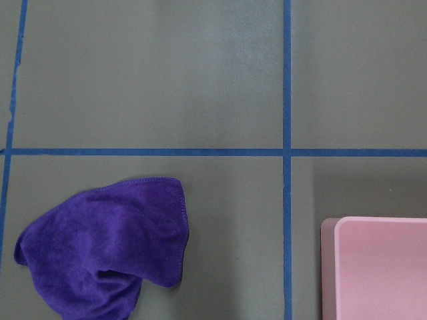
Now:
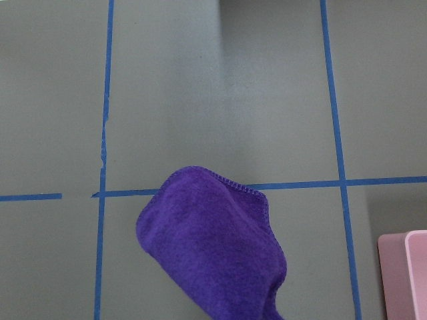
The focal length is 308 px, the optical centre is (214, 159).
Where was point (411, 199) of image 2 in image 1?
[370, 177]
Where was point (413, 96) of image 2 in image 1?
[389, 47]
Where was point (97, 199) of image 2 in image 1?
[3, 156]
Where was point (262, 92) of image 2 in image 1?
[201, 36]
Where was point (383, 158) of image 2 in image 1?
[342, 124]
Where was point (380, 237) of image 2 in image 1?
[324, 221]
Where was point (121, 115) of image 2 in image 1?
[36, 60]
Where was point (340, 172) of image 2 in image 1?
[285, 139]
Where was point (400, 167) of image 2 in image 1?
[361, 136]
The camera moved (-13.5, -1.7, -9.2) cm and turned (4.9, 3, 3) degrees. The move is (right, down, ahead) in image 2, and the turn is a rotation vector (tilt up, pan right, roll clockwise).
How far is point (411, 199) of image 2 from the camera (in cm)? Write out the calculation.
Same point in image 1: (370, 177)
Lens distortion: small
With the camera's turn undone = (370, 177) rotated by (-4.9, -3, -3) degrees = (353, 195)
Disparity in x = 353 − 411 = -58 px
Pixels from centre = 353 − 214 = 139 px
Depth = (focal length × move right − pixels from centre × move ahead) / disparity = (308 × (-13.5) − 139 × (-9.2)) / (-58) = (-4158 − (-1278.8)) / (-58) = -2879.2 / (-58) = 49.6 cm
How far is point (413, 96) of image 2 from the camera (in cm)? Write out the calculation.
Same point in image 1: (389, 47)
Lens distortion: small
With the camera's turn undone = (389, 47) rotated by (-4.9, -3, -3) degrees = (359, 71)
Disparity in x = 359 − 413 = -54 px
Pixels from centre = 359 − 214 = 145 px
Depth = (focal length × move right − pixels from centre × move ahead) / disparity = (308 × (-13.5) − 145 × (-9.2)) / (-54) = (-4158 − (-1334)) / (-54) = -2824 / (-54) = 52.3 cm
